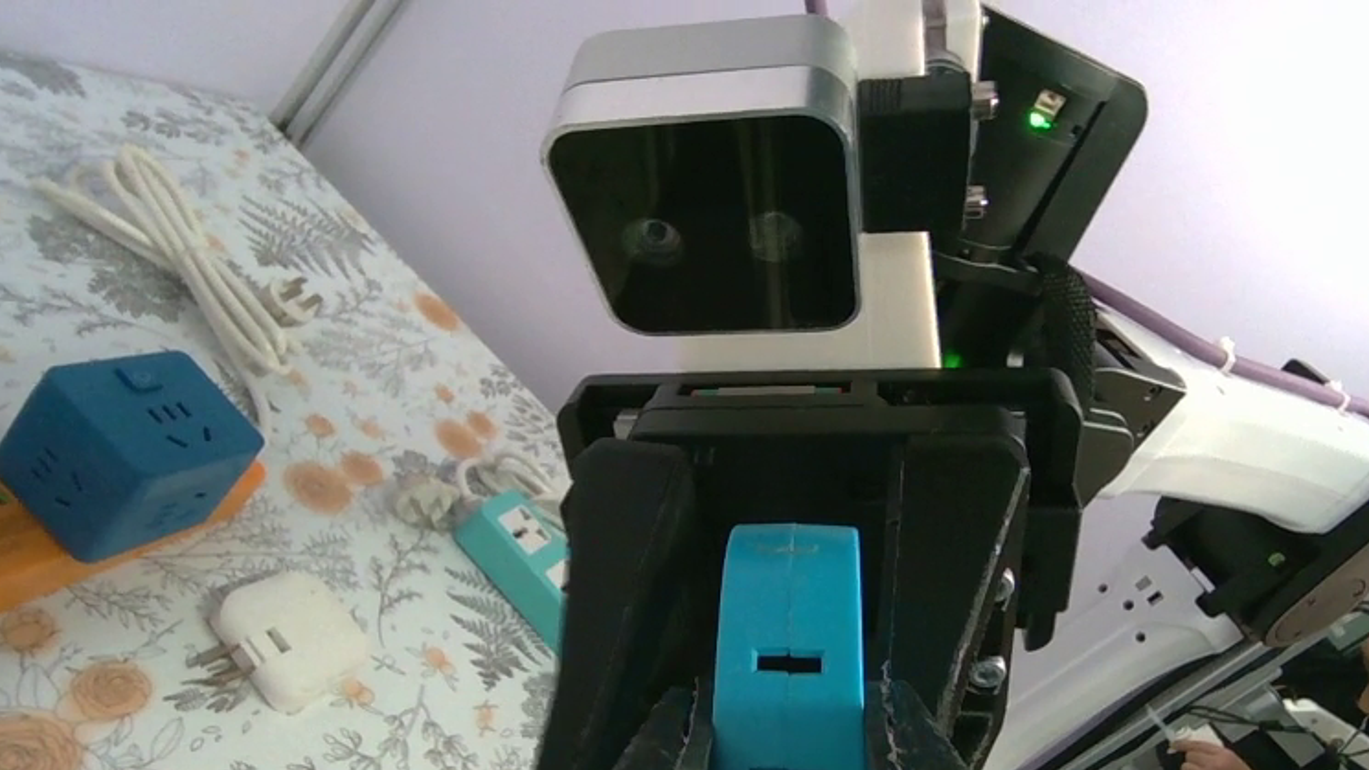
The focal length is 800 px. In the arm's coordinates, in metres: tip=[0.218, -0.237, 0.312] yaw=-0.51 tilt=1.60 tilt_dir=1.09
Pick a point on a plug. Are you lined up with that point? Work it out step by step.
Plug: pixel (291, 638)
Spot straight below the gripper: (783, 726)
Offset right in the image ≈ -0.054 m
Offset up in the image ≈ 0.242 m
Image right, in the arm's axes = (cos(yaw), sin(yaw)) = (cos(-0.51), sin(-0.51)) = (0.873, -0.488)
Image up, in the arm's axes = (-sin(yaw), cos(yaw)) = (0.488, 0.873)
Move = offset right · image right + offset up · image up = -0.054 · (0.873, -0.488) + 0.242 · (0.488, 0.873) = (0.071, 0.238) m
Goal = tip + move = (0.218, -0.237) + (0.071, 0.238) = (0.289, 0.001) m
Distance to move = √(0.071² + 0.238²) = 0.248 m
Lined up (within 0.02 m)? 0.248 ≥ 0.02, so no
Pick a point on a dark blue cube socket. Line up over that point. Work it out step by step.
Dark blue cube socket: pixel (129, 449)
Spot straight below the gripper: (783, 726)
Offset right in the image ≈ -0.145 m
Offset up in the image ≈ 0.202 m
Image right, in the arm's axes = (cos(yaw), sin(yaw)) = (cos(-0.51), sin(-0.51)) = (0.873, -0.488)
Image up, in the arm's axes = (-sin(yaw), cos(yaw)) = (0.488, 0.873)
Move = offset right · image right + offset up · image up = -0.145 · (0.873, -0.488) + 0.202 · (0.488, 0.873) = (-0.028, 0.247) m
Goal = tip + move = (0.218, -0.237) + (-0.028, 0.247) = (0.190, 0.010) m
Distance to move = √((-0.028)² + 0.247²) = 0.249 m
Lined up before moving (within 0.02 m)? 0.249 ≥ 0.02, so no
